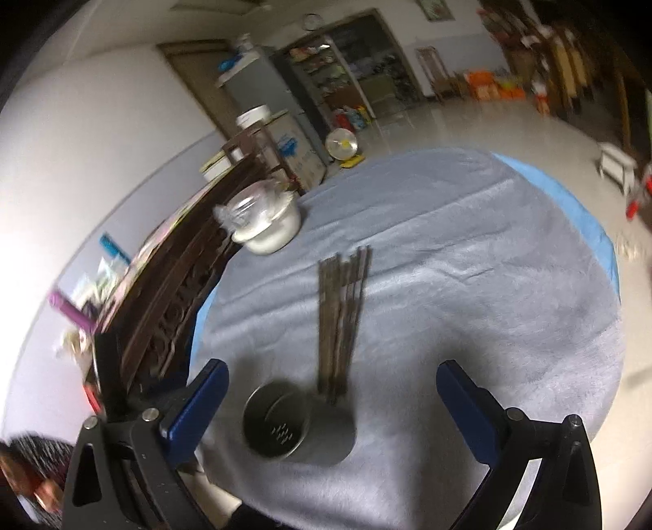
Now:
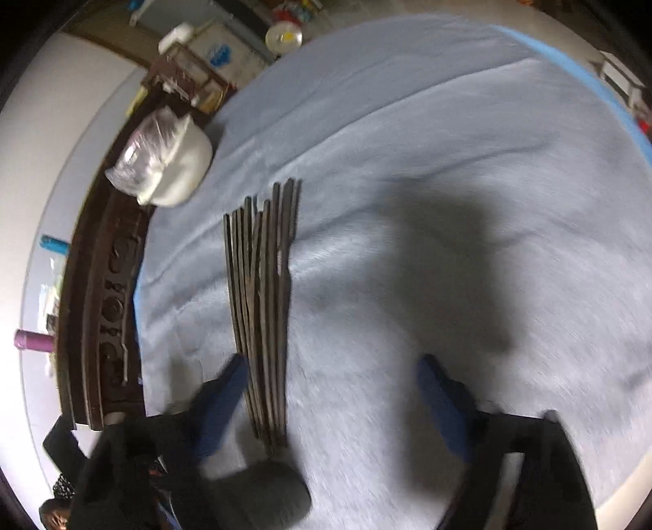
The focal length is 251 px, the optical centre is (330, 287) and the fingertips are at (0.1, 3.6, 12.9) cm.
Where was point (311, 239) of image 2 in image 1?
[378, 276]
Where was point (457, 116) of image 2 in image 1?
[461, 219]
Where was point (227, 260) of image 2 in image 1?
[319, 286]
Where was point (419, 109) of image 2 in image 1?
[442, 216]
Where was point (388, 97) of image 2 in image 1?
[427, 208]
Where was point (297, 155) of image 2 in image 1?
[370, 235]
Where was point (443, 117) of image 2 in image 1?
[453, 220]
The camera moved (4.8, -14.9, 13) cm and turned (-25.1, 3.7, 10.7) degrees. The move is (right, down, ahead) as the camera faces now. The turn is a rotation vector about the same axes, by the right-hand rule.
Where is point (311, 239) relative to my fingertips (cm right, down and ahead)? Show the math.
Same point in image 1: (378, 276)
Lens distortion: small
Corrected for the turn = (378, 276) rotated by (25.1, -3.7, -10.7) degrees = (352, 148)
Parallax in y = 148 - 239 = -91 px
Pixels from centre = 148 - 287 = -139 px
Depth = (focal length * move down - pixels from centre * move ahead) / parallax = (251 * (-14.9) - (-139) * 13) / (-91) = (-3739.9 - (-1807)) / (-91) = -1932.9 / (-91) = 21.2 cm
Right of the camera = (x - centre x) * depth / focal length = (311 - 330) * 21.2 / 251 = -1.6 cm
Down from the camera = (y - centre y) * depth / focal length = (239 - 287) * 21.2 / 251 = -4.1 cm
Offset = (right, down, depth) - fingertips = (-1.6, -4.1, 21.2) - (0.1, 3.6, 12.9) = (-1.7, -7.7, 8.3) cm
If I closed now, would that point be between the fingertips? no
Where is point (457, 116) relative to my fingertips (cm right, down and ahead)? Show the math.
Same point in image 1: (461, 219)
Lens distortion: too large to triangulate
Depth by eye ~ 16.6 cm
Right of the camera ~ 11.5 cm
Down from the camera ~ -15.5 cm
Offset = (right, down, depth) - fingertips = (11.5, -15.5, 16.6) - (0.1, 3.6, 12.9) = (11.4, -19.1, 3.7) cm
If I closed now, would that point be between the fingertips? no
